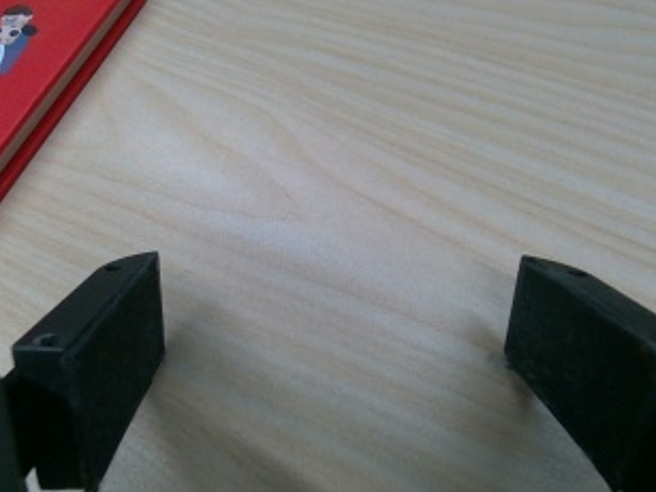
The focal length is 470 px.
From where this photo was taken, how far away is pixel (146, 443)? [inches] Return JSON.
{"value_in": 3.6}
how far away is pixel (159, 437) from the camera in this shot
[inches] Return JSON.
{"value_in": 3.6}
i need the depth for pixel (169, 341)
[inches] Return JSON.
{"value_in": 4.0}
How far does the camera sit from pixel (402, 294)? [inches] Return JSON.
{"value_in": 4.4}
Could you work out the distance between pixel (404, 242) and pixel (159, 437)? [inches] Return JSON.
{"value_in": 2.8}
